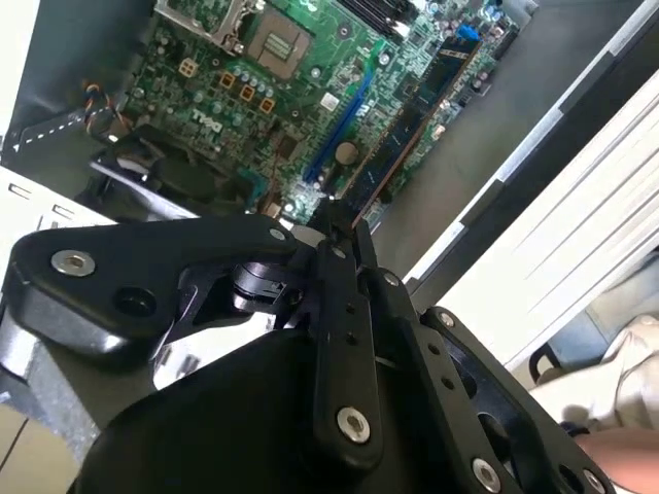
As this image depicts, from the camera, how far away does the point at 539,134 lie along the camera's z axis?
0.704 feet

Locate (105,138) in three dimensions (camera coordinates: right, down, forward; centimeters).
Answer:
(-16.8, -8.1, 30.4)

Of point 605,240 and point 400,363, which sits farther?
point 605,240

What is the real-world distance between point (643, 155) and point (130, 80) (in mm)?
479

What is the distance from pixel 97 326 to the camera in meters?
0.063

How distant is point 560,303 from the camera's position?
487 mm

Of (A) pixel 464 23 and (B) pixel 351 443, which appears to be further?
(A) pixel 464 23

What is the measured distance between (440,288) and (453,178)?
103 mm

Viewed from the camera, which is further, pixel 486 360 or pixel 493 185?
pixel 493 185

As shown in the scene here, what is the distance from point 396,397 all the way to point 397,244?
27.0cm

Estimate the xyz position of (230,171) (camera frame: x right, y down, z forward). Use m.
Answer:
(-0.078, -0.059, 0.322)

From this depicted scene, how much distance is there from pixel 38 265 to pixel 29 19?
188mm

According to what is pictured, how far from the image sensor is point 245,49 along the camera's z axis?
12.75 inches

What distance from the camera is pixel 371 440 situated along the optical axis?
6.3cm

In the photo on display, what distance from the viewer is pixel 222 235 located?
0.322 ft

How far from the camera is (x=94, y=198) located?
231mm

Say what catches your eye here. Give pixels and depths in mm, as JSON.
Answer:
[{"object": "ram", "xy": [412, 113], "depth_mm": 149}]

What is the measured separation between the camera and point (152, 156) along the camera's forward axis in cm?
27.1
